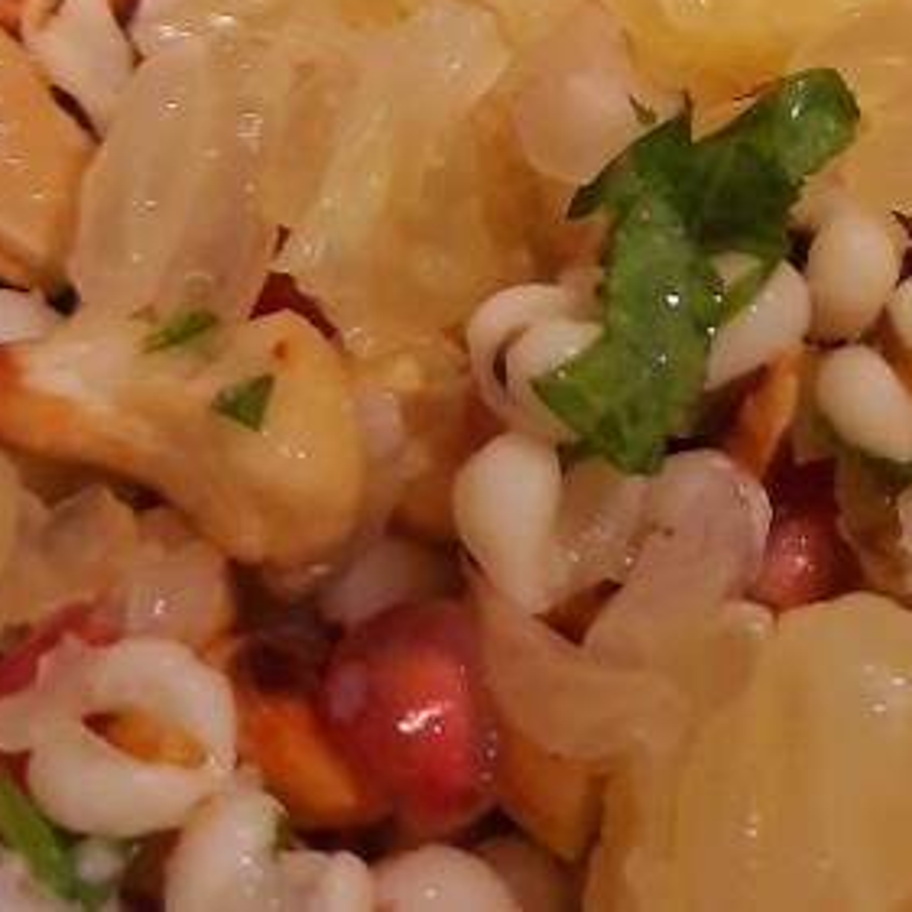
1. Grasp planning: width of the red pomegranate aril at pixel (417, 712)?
8 mm
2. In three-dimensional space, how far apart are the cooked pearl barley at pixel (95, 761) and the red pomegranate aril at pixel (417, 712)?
15 mm
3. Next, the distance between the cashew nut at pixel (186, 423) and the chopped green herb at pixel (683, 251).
26 mm
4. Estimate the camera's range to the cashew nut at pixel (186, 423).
192 mm
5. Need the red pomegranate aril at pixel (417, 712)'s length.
11 mm
